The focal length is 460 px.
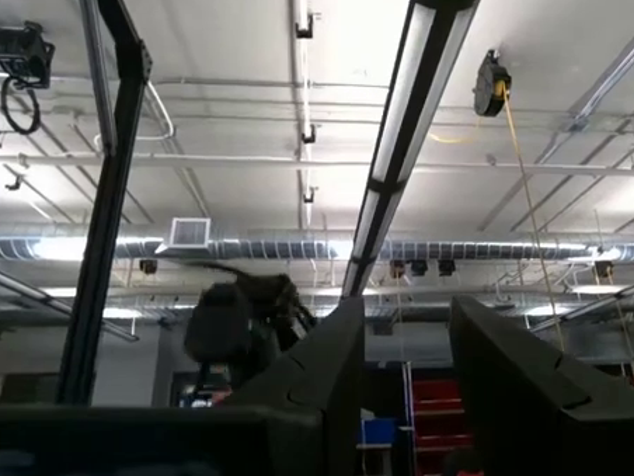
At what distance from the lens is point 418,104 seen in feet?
5.123

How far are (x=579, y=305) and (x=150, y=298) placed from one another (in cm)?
450.9

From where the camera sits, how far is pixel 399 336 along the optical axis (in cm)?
507.5

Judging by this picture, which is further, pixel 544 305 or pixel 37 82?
pixel 544 305

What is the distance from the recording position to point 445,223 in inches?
156.02

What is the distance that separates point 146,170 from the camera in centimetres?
333.6

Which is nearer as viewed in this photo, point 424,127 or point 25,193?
point 424,127

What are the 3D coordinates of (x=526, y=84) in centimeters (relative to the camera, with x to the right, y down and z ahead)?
(117.7, -85.9, 242.6)

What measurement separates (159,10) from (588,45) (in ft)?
6.830

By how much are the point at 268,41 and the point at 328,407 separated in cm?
240.2

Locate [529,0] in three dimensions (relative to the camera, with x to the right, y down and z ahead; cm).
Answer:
(95.9, -107.2, 194.2)

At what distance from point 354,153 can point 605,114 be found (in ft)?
5.263

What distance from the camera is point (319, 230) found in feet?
12.639

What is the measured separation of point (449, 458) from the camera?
320.4 cm

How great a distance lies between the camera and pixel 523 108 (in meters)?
2.606

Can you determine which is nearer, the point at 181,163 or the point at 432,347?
the point at 181,163

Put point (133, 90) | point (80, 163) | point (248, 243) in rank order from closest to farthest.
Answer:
point (133, 90) < point (80, 163) < point (248, 243)

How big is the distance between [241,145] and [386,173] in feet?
4.385

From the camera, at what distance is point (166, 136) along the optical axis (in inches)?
114.87

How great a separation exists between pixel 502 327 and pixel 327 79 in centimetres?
251.7

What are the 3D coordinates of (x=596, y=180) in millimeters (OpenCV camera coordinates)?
(2165, -445, 3294)

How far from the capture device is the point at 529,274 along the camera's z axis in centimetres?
462.4

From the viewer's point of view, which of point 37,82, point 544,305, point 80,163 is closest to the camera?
point 37,82
